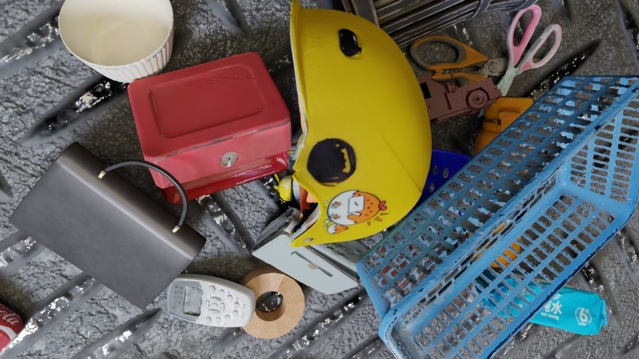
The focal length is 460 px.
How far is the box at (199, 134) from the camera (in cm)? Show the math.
Opposite edges: (141, 148), (289, 111)
True size across the view: about 17.1 cm
Size in the image = sqrt((289 - 141)^2 + (148 - 111)^2) = 153 px
Distance = focal length * true size / size in the image = 460 * 17.1 / 153 = 51.4 cm
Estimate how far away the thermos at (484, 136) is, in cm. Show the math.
Opposite edges: (507, 96), (492, 268)
True size across the view: about 23.9 cm
Size in the image = sqrt((507 - 492)^2 + (268 - 96)^2) = 173 px
Distance = focal length * true size / size in the image = 460 * 23.9 / 173 = 63.5 cm
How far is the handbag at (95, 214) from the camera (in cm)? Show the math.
Opposite edges: (39, 178), (174, 279)
True size across the view: about 17.8 cm
Size in the image = sqrt((174 - 39)^2 + (279 - 178)^2) = 169 px
Distance = focal length * true size / size in the image = 460 * 17.8 / 169 = 48.4 cm
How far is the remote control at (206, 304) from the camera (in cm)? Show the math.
Opposite edges: (167, 293), (254, 308)
True size across the view: about 11.4 cm
Size in the image = sqrt((254 - 167)^2 + (308 - 293)^2) = 88 px
Distance = focal length * true size / size in the image = 460 * 11.4 / 88 = 59.6 cm
